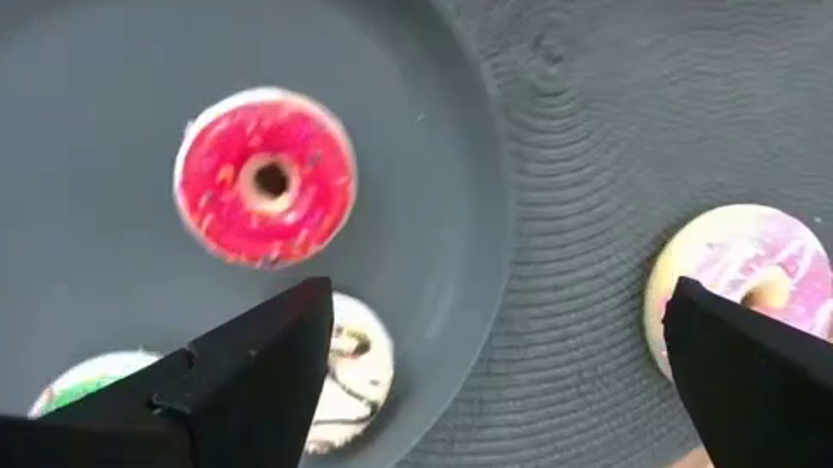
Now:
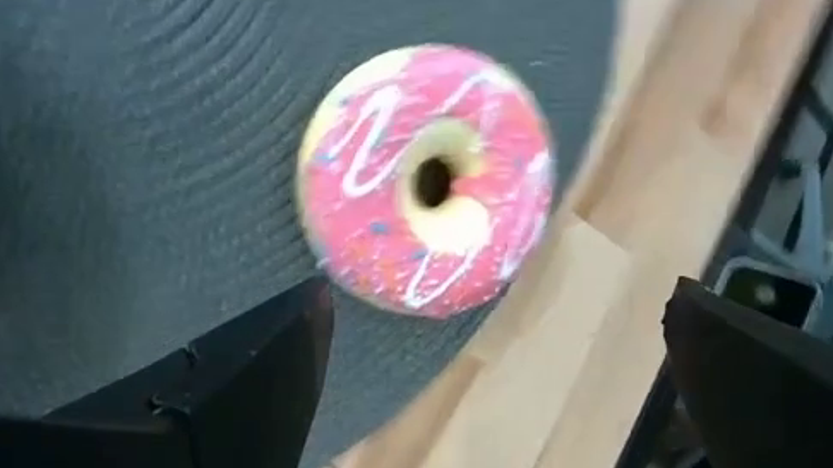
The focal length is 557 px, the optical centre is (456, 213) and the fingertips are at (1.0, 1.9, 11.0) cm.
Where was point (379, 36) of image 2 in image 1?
[713, 196]
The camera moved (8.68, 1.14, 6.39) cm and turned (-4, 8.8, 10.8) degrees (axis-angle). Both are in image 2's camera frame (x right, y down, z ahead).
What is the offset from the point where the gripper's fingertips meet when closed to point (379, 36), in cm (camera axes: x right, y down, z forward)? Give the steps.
Same point in image 1: (713, 196)
Lens distortion: small
With the camera's turn undone = (713, 196) rotated by (4, -8.8, -10.8) degrees = (606, 121)
Disparity in x = 606 - 379 = 227 px
Pixels from centre = 606 - 456 = 150 px
Depth = (focal length * move right - pixels from centre * move ahead) / disparity = (557 * 8.68 - 150 * 6.39) / 227 = (4834.76 - 958.5) / 227 = 3876.26 / 227 = 17.1 cm
Right of the camera = (x - centre x) * depth / focal length = (379 - 456) * 17.1 / 557 = -2.4 cm
Down from the camera = (y - centre y) * depth / focal length = (36 - 213) * 17.1 / 557 = -5.4 cm
From the fingertips = (right, down, depth) - fingertips = (-2.4, -5.4, 17.1) - (1.0, 1.9, 11.0) = (-3.4, -7.3, 6.1) cm
Between the fingers? no
